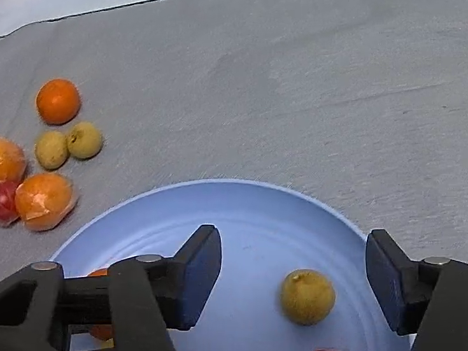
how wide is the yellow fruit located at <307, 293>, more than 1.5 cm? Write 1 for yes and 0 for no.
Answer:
1
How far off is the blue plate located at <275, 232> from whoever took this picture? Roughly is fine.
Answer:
25 cm
